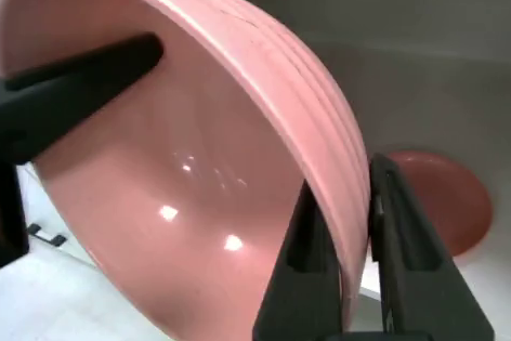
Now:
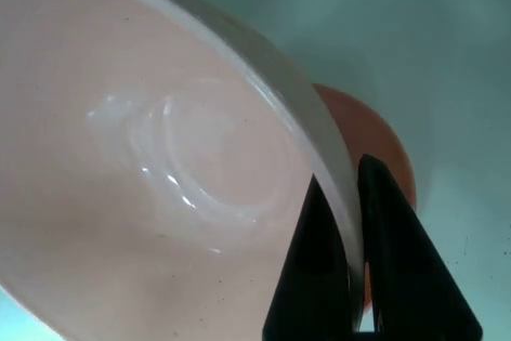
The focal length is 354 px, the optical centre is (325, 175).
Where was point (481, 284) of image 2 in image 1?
out of view
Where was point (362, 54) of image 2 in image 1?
[497, 150]
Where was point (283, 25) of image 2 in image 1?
[452, 125]
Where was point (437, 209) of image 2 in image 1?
out of view
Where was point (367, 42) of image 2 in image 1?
[501, 144]
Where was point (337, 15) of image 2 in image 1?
[484, 126]
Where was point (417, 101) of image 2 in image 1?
out of view
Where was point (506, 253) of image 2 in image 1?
out of view
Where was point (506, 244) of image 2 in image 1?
out of view
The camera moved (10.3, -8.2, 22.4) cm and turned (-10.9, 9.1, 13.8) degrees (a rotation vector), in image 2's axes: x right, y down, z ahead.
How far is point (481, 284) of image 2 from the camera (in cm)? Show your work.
Same point in image 1: out of view, so can't triangulate
Depth ≈ 16.8 cm
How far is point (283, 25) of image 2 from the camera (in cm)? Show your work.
Same point in image 1: (452, 125)
Lens distortion: small
Without the rotation = (452, 125) rotated by (10.9, -9.1, -13.8) degrees = (373, 34)
Disparity in x = 373 - 283 = 90 px
Pixels from centre = 373 - 325 = 48 px
Depth = (focal length × move right - pixels from centre × move ahead) / disparity = (354 × 10.3 - 48 × 22.4) / 90 = (3646.2 - 1075.2) / 90 = 2571 / 90 = 28.6 cm
